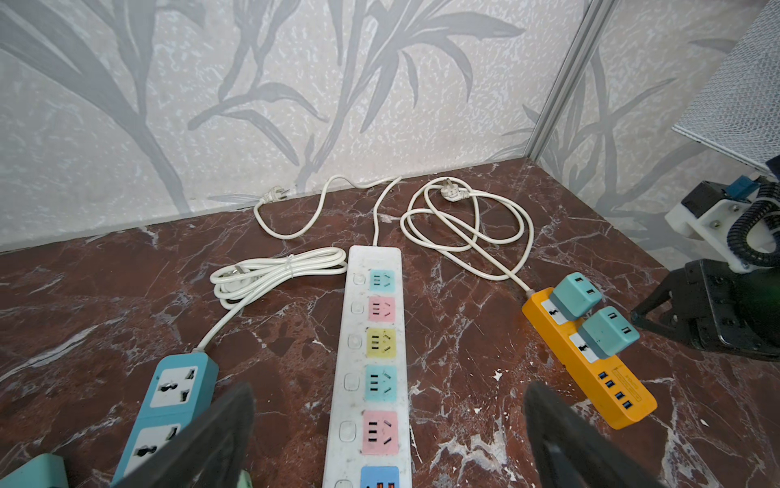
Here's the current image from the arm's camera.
Sweeping a sheet leftward across the whole view, which ends up covered first: the blue power strip @ (180, 392) or the teal plug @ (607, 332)?

The teal plug.

With a gradient filter shading the upper part of the frame, which of the teal plug or the white power strip @ (369, 449) receives heavier shading?

The teal plug.

To set a sponge in the opposite half of the image from the teal plug, should the robot put it in the left or right half?

Left.

Which image half, right or left, should the arm drop a lid in so it is on the other side from the blue power strip @ (180, 392)?

Right.

